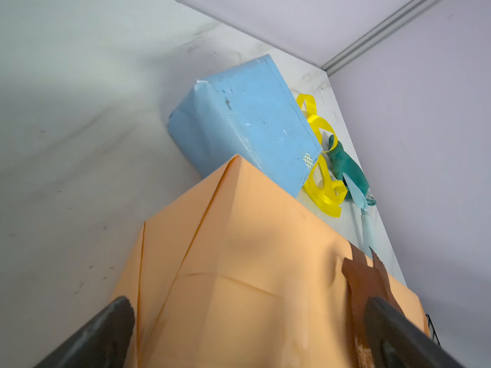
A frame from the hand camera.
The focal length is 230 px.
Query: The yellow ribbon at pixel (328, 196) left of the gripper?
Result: No
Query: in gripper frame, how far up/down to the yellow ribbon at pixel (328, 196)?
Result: 13.6 cm down
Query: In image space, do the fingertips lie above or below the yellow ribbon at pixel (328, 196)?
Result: Below
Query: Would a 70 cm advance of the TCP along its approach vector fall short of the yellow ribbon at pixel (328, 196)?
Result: No
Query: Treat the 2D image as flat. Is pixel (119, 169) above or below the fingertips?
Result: Above
